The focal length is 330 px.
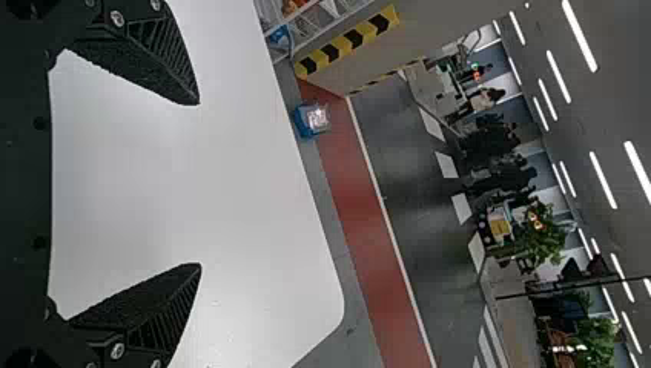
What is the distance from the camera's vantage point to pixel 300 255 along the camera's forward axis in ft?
1.426

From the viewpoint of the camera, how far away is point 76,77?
0.868ft

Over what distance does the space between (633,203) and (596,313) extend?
562.0 cm

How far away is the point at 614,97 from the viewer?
480.7 cm

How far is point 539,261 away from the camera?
769.0 centimetres

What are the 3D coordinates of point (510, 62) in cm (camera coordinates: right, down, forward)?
(531.7, -356.8, 977.3)

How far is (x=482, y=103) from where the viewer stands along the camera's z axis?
9879mm

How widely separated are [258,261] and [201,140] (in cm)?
14.6

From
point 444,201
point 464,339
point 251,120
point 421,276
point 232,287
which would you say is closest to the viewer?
point 232,287

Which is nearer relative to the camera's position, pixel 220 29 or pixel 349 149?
pixel 220 29

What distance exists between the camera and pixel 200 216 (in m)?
0.322

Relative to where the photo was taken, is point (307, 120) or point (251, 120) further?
point (307, 120)

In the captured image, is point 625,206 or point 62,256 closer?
point 62,256

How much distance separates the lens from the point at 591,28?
4.722 meters

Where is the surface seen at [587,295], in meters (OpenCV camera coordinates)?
(7.214, 3.169, 9.275)

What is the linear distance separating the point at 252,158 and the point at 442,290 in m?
3.896

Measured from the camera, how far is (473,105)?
9.949m

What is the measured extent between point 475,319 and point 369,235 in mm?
3021

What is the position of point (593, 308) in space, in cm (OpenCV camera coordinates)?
(754.9, 363.6, 948.3)

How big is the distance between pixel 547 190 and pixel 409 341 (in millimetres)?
10348

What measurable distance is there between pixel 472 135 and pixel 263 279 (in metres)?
10.504

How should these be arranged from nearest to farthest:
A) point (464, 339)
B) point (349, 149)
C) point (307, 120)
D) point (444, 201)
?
point (307, 120)
point (349, 149)
point (464, 339)
point (444, 201)

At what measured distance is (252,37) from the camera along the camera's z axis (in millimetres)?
512
